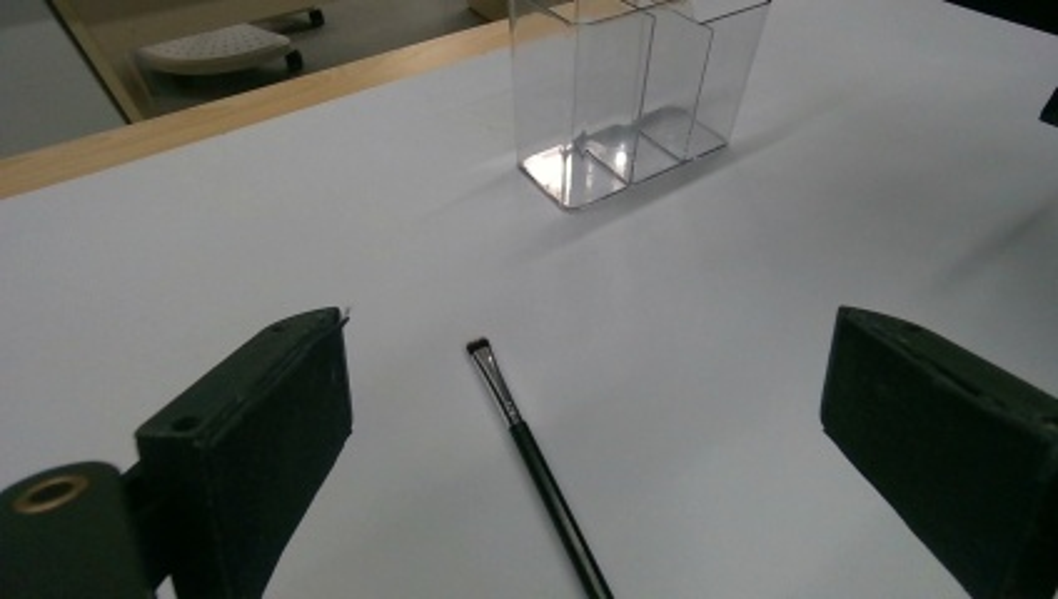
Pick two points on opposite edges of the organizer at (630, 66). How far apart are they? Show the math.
Actual span ≈ 13.1 cm
Opposite edges: (515, 104), (737, 104)
Span in the image = 737 − 515 = 222 px
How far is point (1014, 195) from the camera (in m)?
0.301
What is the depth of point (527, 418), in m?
0.217
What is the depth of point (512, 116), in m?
0.369
